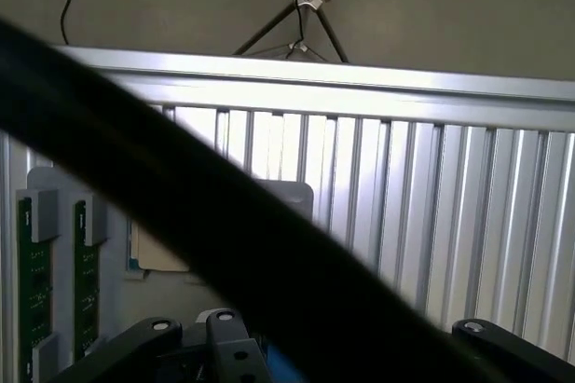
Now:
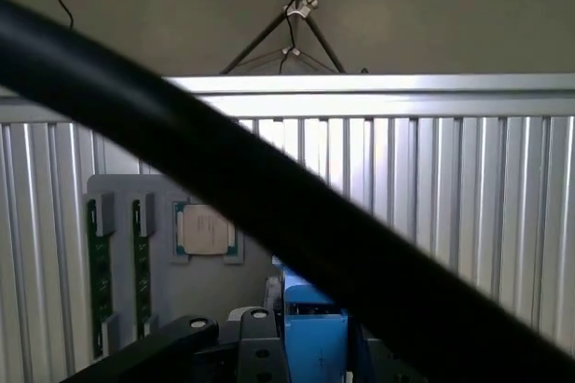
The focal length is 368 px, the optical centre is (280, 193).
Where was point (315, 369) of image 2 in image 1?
out of view
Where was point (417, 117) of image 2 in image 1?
[443, 124]
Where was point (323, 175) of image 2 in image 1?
[323, 186]
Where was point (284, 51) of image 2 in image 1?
[291, 46]
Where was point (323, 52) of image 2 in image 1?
[332, 49]
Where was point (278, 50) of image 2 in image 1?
[284, 45]
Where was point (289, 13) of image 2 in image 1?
[300, 4]
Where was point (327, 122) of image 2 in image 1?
[336, 121]
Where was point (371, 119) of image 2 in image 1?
[388, 122]
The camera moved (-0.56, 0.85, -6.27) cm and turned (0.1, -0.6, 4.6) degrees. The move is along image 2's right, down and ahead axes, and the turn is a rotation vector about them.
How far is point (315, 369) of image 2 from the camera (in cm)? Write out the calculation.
Match in image 1: out of view, so can't triangulate
Estimated depth ≈ 11.6 cm
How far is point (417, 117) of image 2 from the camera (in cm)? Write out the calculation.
Match in image 1: (443, 124)
Lens distortion: small
With the camera's turn undone = (443, 124) rotated by (-0.1, 0.6, -4.6) degrees = (441, 111)
Parallax in x = 441 − 417 = 24 px
Pixels from centre = 441 − 280 = 161 px
Depth = (focal length × move right − pixels from centre × move ahead) / parallax = (368 × (-0.56) − 161 × (-6.27)) / 24 = (-206.08 − (-1009.47)) / 24 = 803.39 / 24 = 33.5 cm
